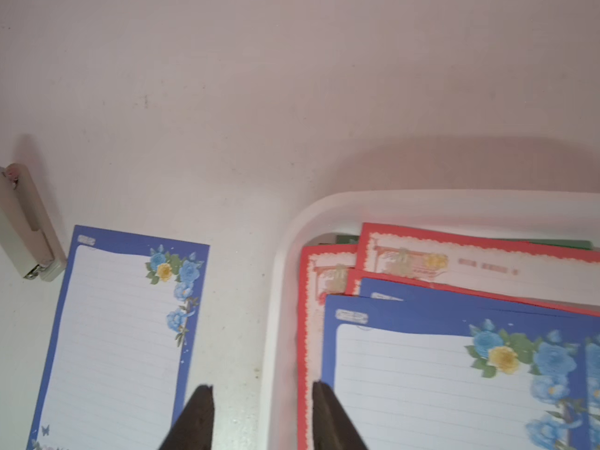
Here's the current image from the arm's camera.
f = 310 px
Question: Is the gap between the camera and the box at column 281, row 283 smaller than 0.2m?
Answer: Nope.

Question: In this photo, does the spot at column 506, row 170 lie less than 0.6m from the point the shot was taken from?
Answer: Yep.

Question: Which has the larger distance to the camera, the spot at column 62, row 119 or the spot at column 576, row 29?
Answer: spot at column 62, row 119

